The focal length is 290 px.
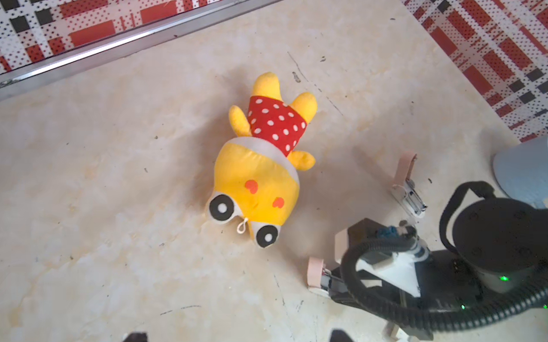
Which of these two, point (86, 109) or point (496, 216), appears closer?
point (496, 216)

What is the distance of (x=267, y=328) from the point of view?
35.5 cm

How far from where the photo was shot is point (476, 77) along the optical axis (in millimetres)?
753

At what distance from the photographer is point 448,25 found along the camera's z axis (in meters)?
0.747

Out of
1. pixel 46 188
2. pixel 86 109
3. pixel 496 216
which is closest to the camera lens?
pixel 496 216

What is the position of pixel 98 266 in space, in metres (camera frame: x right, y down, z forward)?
(-0.204, 0.104, 0.310)

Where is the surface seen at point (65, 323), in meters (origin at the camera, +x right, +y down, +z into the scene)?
(-0.223, 0.153, 0.280)

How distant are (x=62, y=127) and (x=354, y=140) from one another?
1.453ft

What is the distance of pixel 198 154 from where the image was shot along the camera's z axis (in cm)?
40.6

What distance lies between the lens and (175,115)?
1.361 feet

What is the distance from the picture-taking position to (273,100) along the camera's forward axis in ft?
1.361

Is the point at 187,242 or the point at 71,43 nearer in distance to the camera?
the point at 187,242

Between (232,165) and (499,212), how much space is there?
9.55 inches

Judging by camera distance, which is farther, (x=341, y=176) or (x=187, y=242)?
(x=341, y=176)

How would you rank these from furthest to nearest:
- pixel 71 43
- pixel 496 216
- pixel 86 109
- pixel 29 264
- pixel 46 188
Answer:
pixel 71 43 > pixel 86 109 > pixel 46 188 > pixel 29 264 > pixel 496 216

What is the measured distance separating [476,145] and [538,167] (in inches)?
3.87

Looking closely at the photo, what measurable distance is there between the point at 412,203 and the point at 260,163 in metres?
0.282

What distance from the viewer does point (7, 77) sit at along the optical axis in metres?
0.359

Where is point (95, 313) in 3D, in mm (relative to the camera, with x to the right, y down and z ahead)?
(-197, 147, 293)

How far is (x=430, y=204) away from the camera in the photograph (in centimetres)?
52.6

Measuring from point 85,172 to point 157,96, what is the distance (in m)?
0.144

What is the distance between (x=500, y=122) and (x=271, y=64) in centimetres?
50.8

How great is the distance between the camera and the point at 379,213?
482 millimetres
